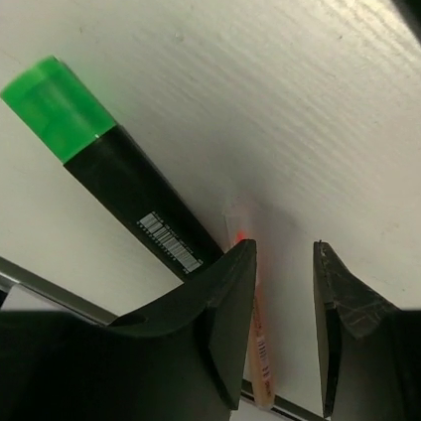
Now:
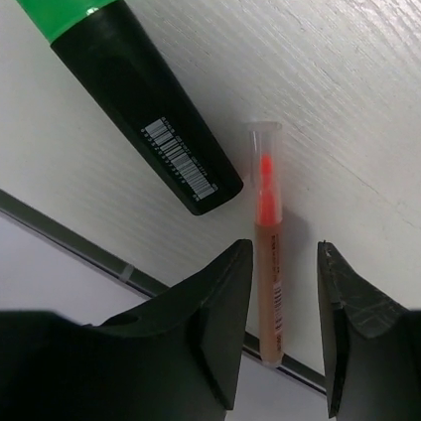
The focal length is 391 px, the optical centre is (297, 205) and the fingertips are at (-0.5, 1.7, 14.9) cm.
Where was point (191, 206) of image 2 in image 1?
[182, 277]
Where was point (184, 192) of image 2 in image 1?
[175, 267]
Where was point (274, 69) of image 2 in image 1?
[241, 161]
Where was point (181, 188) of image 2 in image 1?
[173, 264]
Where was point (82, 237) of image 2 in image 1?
[95, 305]
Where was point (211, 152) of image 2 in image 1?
[197, 234]
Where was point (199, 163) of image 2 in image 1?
[185, 244]
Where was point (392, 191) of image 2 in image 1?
[354, 251]
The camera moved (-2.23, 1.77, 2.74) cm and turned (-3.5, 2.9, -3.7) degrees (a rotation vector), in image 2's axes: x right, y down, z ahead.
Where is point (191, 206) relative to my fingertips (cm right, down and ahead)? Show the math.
Same point in image 1: (182, 277)
Lens distortion: small
Without the rotation = (182, 277) rotated by (3.5, -2.9, 3.7) degrees = (158, 245)
Shift in y = 245 - 206 = 39 px
Pixels from centre = 245 - 205 = 40 px
Depth = (focal length * move down - pixels from centre * move ahead) / shift = (391 * 1.77 - 40 * 2.74) / 39 = (692.07 - 109.6) / 39 = 582.47 / 39 = 14.9 cm
Right of the camera = (x - centre x) * depth / focal length = (191 - 297) * 14.9 / 391 = -4.0 cm
Down from the camera = (y - centre y) * depth / focal length = (206 - 205) * 14.9 / 391 = 0.0 cm
Offset = (right, down, depth) - fingertips = (-4.0, 0.0, 14.9) - (-0.5, 1.7, 14.9) = (-3.5, -1.7, 0.0) cm
Between the fingers? maybe
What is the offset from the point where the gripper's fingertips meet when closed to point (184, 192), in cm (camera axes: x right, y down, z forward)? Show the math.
Same point in image 1: (175, 267)
Lens distortion: small
Without the rotation = (175, 267) rotated by (3.5, -2.9, 3.7) degrees = (151, 235)
Shift in y = 235 - 192 = 43 px
Pixels from centre = 235 - 205 = 30 px
Depth = (focal length * move down - pixels from centre * move ahead) / shift = (391 * 1.77 - 30 * 2.74) / 43 = (692.07 - 82.2) / 43 = 609.87 / 43 = 14.2 cm
Right of the camera = (x - centre x) * depth / focal length = (184 - 297) * 14.2 / 391 = -4.1 cm
Down from the camera = (y - centre y) * depth / focal length = (192 - 205) * 14.2 / 391 = -0.5 cm
Offset = (right, down, depth) - fingertips = (-4.1, -0.5, 14.2) - (-0.5, 1.7, 14.9) = (-3.6, -2.2, -0.7) cm
Between the fingers? no
